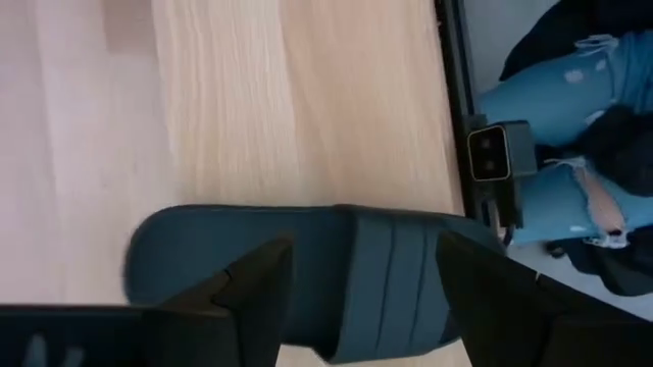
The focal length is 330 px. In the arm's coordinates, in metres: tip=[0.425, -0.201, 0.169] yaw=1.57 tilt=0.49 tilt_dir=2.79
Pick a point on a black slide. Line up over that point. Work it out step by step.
Black slide: pixel (337, 270)
Spot straight below the gripper: (321, 235)
Error right in the picture ≈ 0.008 m
Error up in the picture ≈ -0.020 m
Picture right, in the arm's axes = (cos(yaw), sin(yaw)) = (cos(1.57), sin(1.57)) = (0.001, 1.000)
Picture up, in the arm's axes = (-sin(yaw), cos(yaw)) = (-1.000, 0.001)
Move = error right * picture right + error up * picture up = 0.008 * (0.001, 1.000) + (-0.020) * (-1.000, 0.001) = (0.020, 0.008) m
Goal = tip + move = (0.425, -0.201) + (0.020, 0.008) = (0.445, -0.193) m
Length of the move = sqrt(0.020^2 + 0.008^2) = 0.022 m
Already lined up (within 0.02 m)? 0.022 >= 0.02, so no
